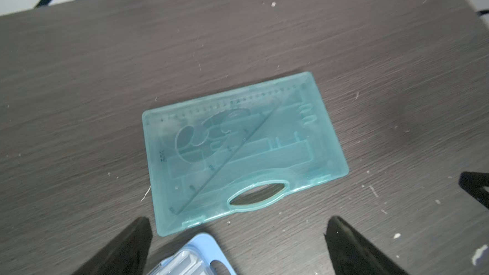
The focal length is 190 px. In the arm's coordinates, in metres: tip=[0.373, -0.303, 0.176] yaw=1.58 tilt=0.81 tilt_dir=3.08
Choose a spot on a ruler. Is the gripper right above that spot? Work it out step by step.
Ruler: pixel (223, 104)
Where the gripper would land: (224, 207)
Error right in the picture: about -0.002 m
Error up in the picture: about 0.137 m
Picture right, in the arm's axes = (cos(yaw), sin(yaw)) = (cos(1.58), sin(1.58)) = (-0.009, 1.000)
Picture up, in the arm's axes = (-sin(yaw), cos(yaw)) = (-1.000, -0.009)
Move = error right * picture right + error up * picture up = -0.002 * (-0.009, 1.000) + 0.137 * (-1.000, -0.009) = (-0.137, -0.003) m
New position = tip + move = (0.373, -0.303) + (-0.137, -0.003) = (0.236, -0.306) m
Length of the move = sqrt((-0.137)^2 + (-0.003)^2) = 0.137 m
Lined up (within 0.02 m)? 0.137 >= 0.02, so no
